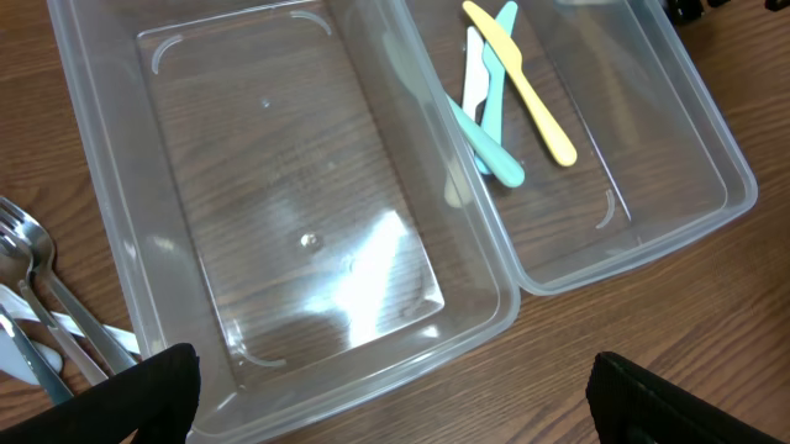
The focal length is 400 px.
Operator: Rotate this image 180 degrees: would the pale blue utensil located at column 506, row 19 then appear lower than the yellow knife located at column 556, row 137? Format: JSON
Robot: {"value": "yes"}
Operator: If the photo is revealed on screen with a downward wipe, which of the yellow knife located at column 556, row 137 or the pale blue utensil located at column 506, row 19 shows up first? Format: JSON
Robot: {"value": "the pale blue utensil"}
